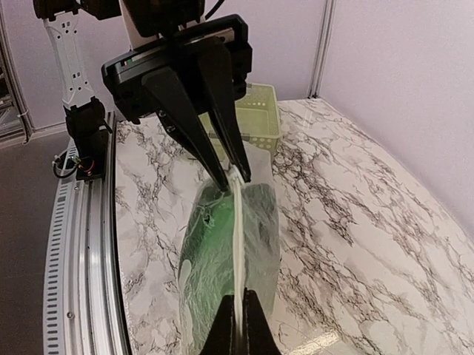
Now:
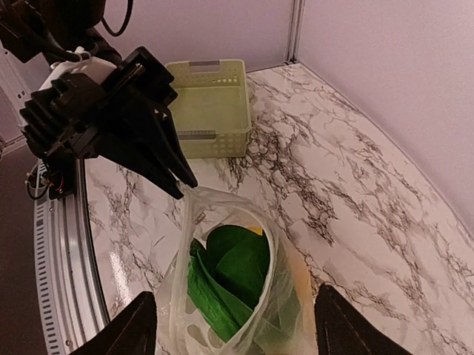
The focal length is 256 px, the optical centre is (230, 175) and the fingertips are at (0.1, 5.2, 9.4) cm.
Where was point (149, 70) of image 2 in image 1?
[238, 42]
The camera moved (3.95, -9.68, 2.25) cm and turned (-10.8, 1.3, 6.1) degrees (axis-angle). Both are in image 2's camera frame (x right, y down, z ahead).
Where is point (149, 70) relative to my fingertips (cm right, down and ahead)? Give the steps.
In image 1: (238, 42)
Lens distortion: too large to triangulate
Estimated depth ≈ 18.2 cm
Right of the camera ≈ -6.3 cm
Down from the camera ≈ -8.2 cm
Offset = (right, down, depth) − fingertips = (-6.3, -8.2, 18.2) − (0.1, 5.2, 9.4) = (-6.4, -13.4, 8.8) cm
Between the fingers? no
